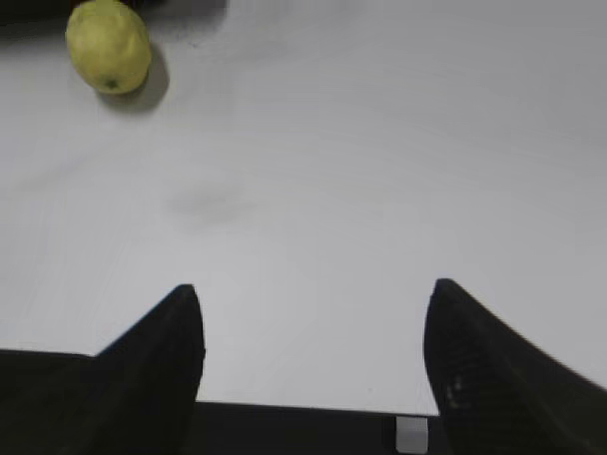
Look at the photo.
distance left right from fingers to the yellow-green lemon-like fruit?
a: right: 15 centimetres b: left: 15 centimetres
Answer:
b
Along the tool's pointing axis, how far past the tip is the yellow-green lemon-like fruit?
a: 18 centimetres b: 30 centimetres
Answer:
b
